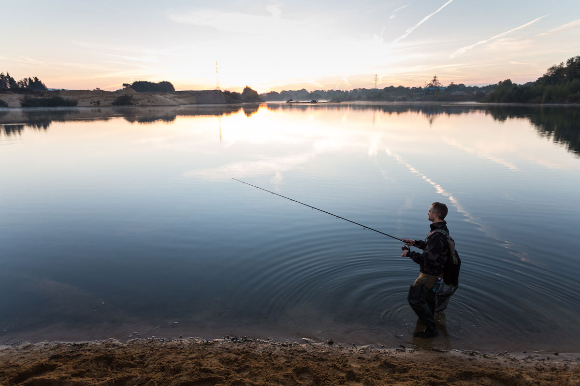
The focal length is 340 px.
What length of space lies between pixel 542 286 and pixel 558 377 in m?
3.22

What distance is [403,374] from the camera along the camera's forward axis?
4312mm

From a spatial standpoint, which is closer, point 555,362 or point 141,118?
point 555,362

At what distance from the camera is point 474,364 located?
15.4 feet

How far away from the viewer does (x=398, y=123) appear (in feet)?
154

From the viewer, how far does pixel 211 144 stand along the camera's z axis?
93.2 ft

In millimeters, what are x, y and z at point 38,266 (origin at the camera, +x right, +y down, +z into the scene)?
(-5735, 1673, 7797)

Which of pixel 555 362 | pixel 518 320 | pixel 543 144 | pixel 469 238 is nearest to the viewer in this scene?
pixel 555 362

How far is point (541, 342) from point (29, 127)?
53982mm

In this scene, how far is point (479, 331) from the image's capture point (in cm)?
562

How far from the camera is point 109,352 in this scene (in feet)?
15.7

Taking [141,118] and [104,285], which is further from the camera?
[141,118]

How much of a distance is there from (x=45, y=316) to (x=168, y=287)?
6.78ft

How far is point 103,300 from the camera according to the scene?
21.2 ft

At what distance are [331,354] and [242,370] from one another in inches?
51.7

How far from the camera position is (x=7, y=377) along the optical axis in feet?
13.7

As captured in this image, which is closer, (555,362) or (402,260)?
(555,362)

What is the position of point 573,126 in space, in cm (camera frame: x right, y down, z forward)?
(3117, -729, 3747)

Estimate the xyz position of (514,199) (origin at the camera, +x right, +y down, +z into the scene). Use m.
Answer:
(8.34, 0.24, 12.69)

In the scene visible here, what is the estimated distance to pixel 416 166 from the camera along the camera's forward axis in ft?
61.0

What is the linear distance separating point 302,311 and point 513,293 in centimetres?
417

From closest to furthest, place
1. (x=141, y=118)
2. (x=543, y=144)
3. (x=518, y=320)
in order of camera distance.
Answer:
(x=518, y=320)
(x=543, y=144)
(x=141, y=118)

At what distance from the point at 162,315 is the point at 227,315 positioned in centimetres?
115
